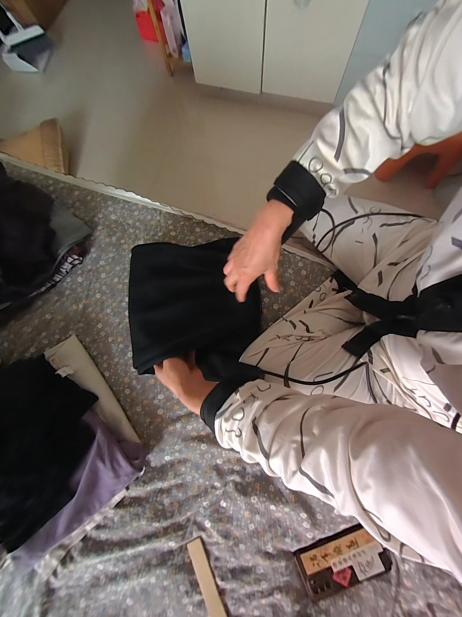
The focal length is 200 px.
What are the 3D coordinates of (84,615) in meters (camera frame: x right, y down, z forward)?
(-0.279, 0.584, 0.379)

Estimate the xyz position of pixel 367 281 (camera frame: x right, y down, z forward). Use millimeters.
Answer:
(286, -56, 426)

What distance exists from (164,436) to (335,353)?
394 mm

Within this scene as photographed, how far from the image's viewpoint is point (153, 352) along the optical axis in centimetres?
38.2

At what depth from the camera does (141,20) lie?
4.681 ft

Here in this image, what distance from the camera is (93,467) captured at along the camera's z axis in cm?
38.4

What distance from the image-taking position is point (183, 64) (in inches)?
51.44

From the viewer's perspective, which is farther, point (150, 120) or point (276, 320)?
point (150, 120)

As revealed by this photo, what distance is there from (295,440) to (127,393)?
15.74 inches

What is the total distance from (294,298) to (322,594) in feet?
1.915

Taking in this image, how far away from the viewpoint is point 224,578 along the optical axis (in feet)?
1.284

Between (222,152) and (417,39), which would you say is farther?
(222,152)

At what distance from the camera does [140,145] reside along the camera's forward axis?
58.21 inches

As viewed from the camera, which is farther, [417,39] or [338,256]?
[338,256]

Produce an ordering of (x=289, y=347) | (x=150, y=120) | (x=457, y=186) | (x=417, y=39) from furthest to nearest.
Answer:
(x=150, y=120), (x=457, y=186), (x=289, y=347), (x=417, y=39)

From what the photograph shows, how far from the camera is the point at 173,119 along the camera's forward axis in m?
1.423

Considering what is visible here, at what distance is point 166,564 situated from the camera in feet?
1.284

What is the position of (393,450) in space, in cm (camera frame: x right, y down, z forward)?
(12.4, 10.9, 15.3)

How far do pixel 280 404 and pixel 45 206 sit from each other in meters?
0.694

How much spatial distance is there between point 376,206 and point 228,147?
145.1cm

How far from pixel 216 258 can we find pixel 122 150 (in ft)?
5.260

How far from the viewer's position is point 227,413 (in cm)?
27.0

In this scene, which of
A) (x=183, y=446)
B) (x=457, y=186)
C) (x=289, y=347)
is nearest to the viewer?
(x=289, y=347)
